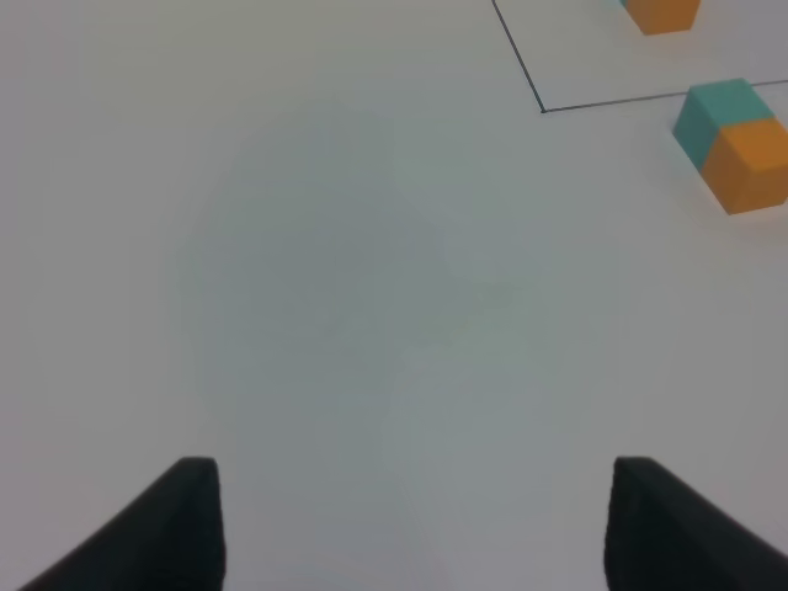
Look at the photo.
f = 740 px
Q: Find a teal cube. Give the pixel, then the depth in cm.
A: (711, 113), 48.4 cm
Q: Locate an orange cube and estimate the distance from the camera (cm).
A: (750, 165), 45.5 cm
